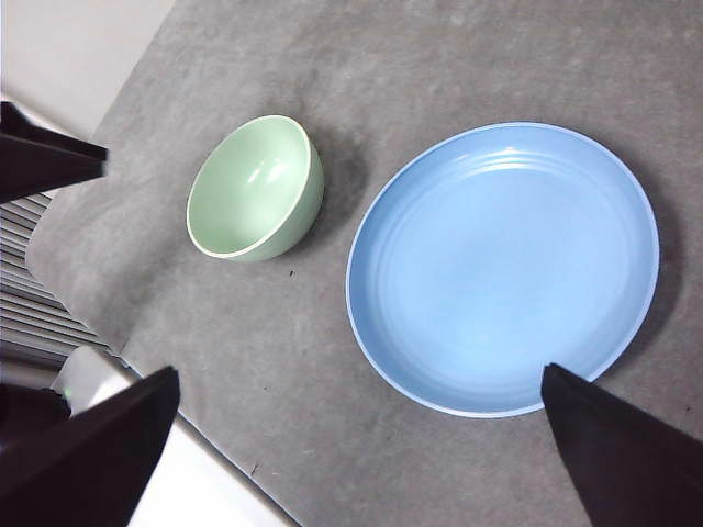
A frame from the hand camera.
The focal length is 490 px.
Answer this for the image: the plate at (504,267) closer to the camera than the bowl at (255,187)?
yes
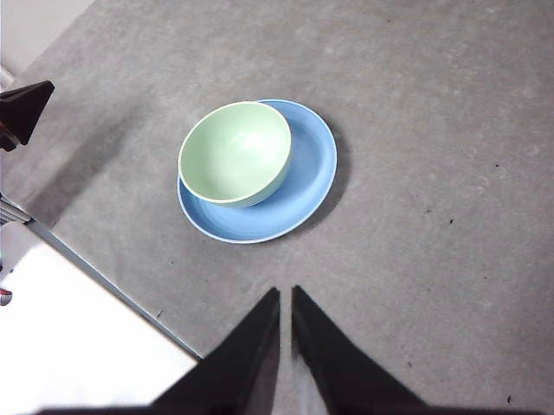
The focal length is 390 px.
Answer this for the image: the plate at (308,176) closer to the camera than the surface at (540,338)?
no
